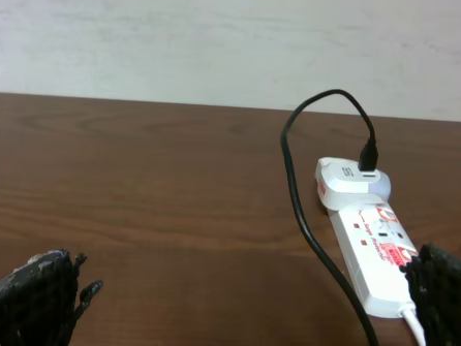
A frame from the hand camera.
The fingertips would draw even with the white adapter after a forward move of 17.6 cm.
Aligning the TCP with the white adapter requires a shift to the right.
